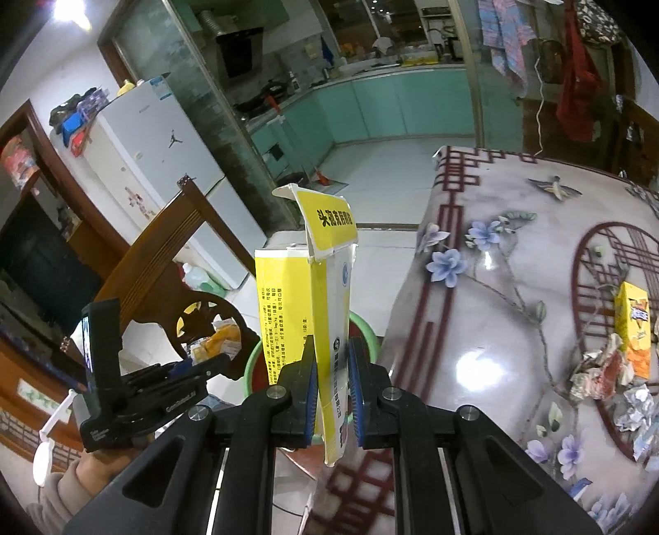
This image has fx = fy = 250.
- farther of the spot at [194, 241] and the spot at [413, 103]: the spot at [413, 103]
- the flattened yellow carton z distance from camera: 0.11 meters
- basin (x, y): [365, 329]
- the spot at [330, 96] vs the spot at [192, 142] closest: the spot at [192, 142]
